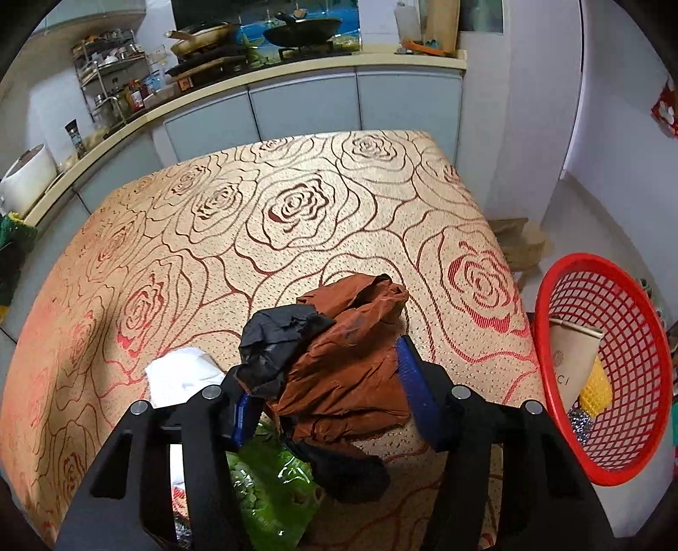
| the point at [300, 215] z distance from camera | 22 centimetres |
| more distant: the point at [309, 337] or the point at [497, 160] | the point at [497, 160] |
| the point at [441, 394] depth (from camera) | 7 centimetres |
